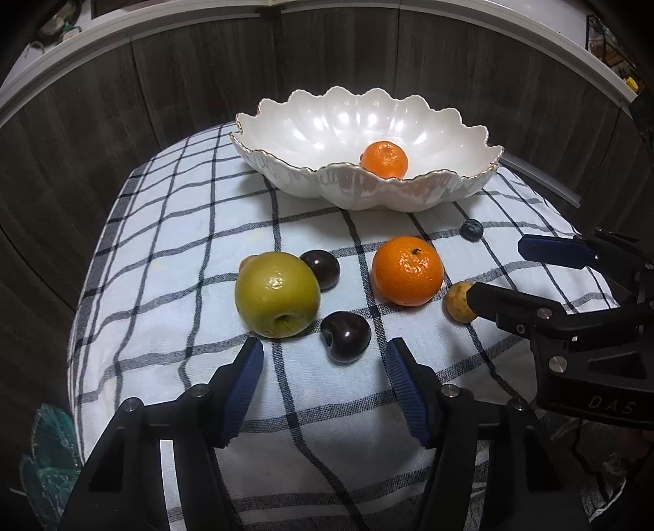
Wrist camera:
[request] What distance is the spot at pixel 530,225 from the camera at, in centimeters?
[reply] ~20.6 cm
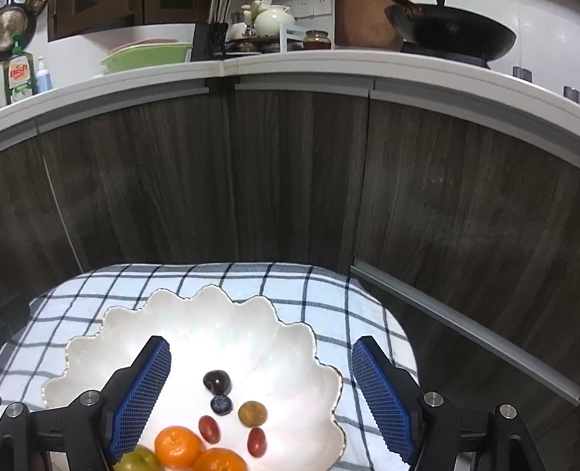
[request] What distance is the spot at pixel 318,118 from the camera at, in centimeters?
[reply] ~50.2 cm
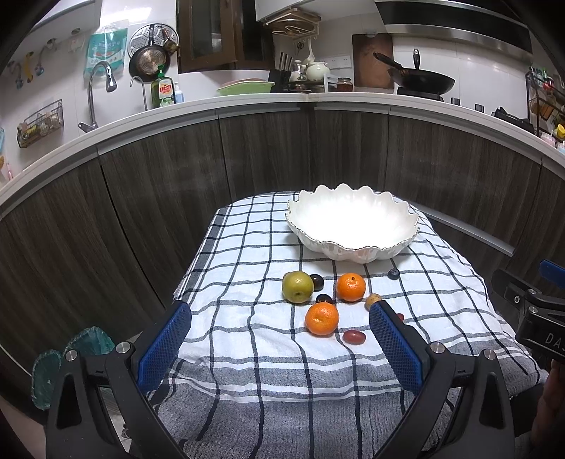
[request] What distance is the spot at pixel 427,338 from the camera at, in centimeters?
[reply] ~22.9 cm
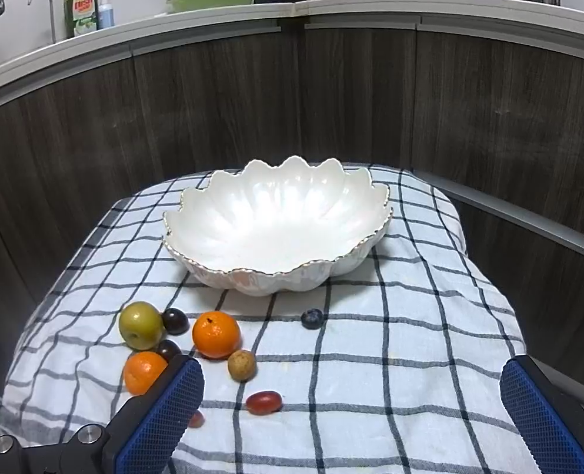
[request] What distance is the spot at pixel 544,34 from the camera at, in centimeters?
[reply] ~40.6 cm
